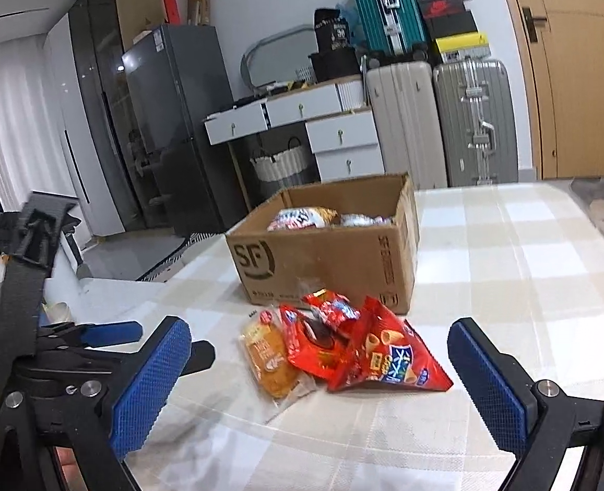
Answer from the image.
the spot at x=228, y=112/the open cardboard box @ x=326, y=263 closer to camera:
open cardboard box @ x=326, y=263
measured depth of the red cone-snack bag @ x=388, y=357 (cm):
20.9
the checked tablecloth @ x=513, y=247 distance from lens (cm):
34.2
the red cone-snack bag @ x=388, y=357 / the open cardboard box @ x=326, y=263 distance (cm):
12.3
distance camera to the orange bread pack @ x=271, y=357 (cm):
25.9
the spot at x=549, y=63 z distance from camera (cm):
130.3
